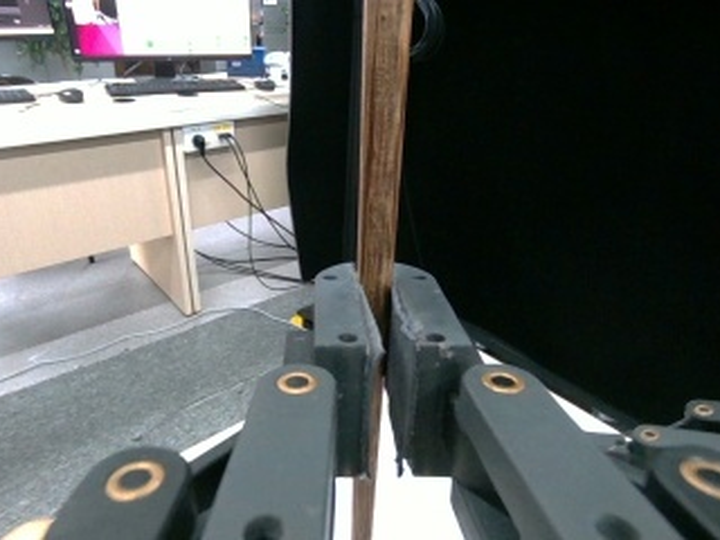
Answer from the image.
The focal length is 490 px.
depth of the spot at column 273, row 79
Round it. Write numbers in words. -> One hundred seventy-seven centimetres.
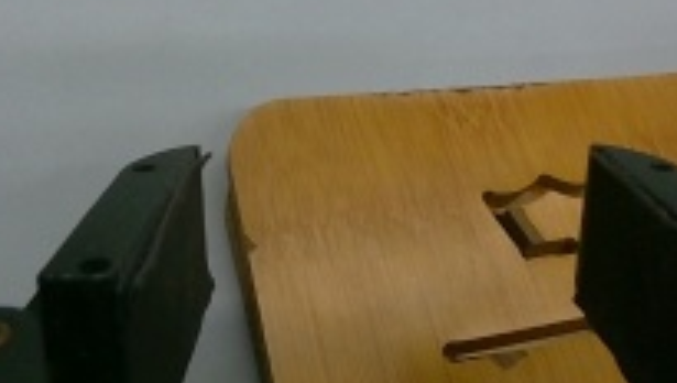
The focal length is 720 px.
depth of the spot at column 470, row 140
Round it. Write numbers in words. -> Fifteen centimetres.
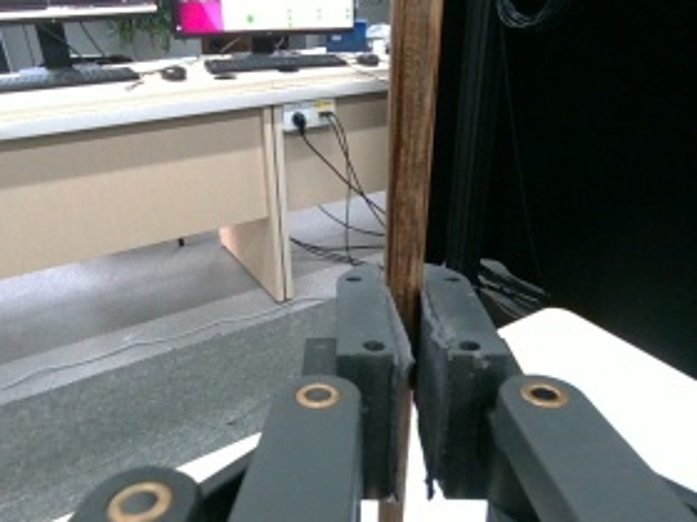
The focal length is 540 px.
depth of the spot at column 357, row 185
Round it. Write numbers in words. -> One hundred seventy-nine centimetres.
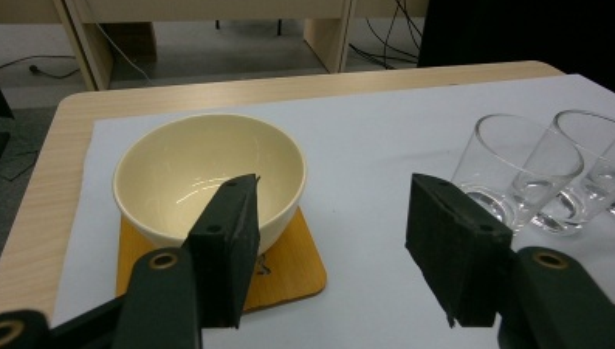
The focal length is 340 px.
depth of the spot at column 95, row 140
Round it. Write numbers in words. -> Thirty-three centimetres.
